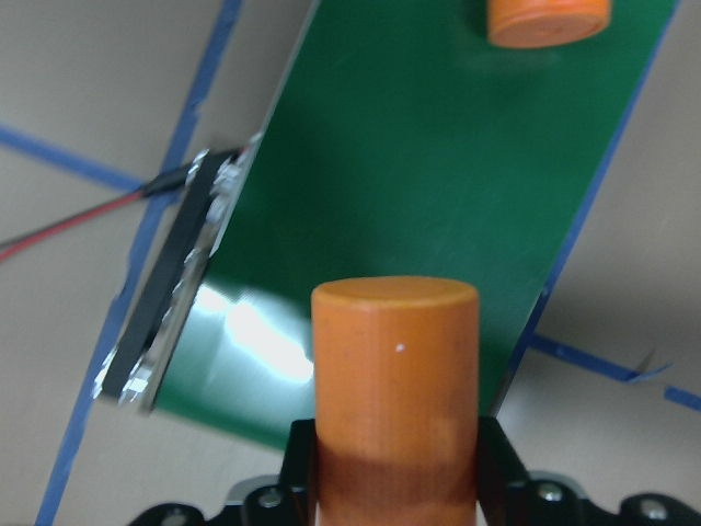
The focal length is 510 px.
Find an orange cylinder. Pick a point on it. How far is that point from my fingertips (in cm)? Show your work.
Where the fingertips would meet: pixel (392, 447), depth ≈ 16.0 cm
Orange cylinder: pixel (395, 339), depth ≈ 12.7 cm
Forward = object depth - fingertip depth = 12.7 - 16.0 = -3.3 cm
Right of the fingertips ≈ -0.2 cm
Down from the fingertips ≈ -3.9 cm
Total distance = √(forward² + right² + down²) = √((-3.3)² + (-0.2)² + (-3.9)²) = 5.1 cm
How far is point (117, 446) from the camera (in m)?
0.307
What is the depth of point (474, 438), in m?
0.140
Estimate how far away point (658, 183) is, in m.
0.320
